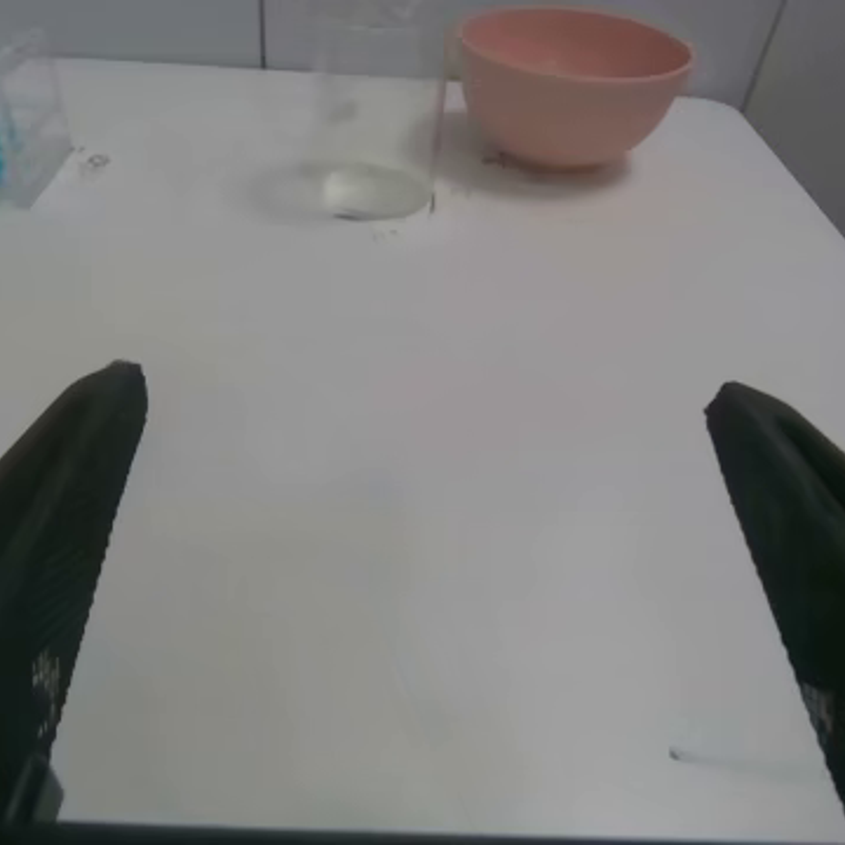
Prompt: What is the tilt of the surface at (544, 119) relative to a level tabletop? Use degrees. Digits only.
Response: 68

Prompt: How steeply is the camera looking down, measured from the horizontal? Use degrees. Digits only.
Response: 42

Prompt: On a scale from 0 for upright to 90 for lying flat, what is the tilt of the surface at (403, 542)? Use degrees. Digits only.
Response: 90

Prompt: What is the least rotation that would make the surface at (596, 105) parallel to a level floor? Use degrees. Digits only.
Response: 70

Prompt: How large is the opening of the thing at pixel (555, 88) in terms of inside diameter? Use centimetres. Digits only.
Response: 13.6

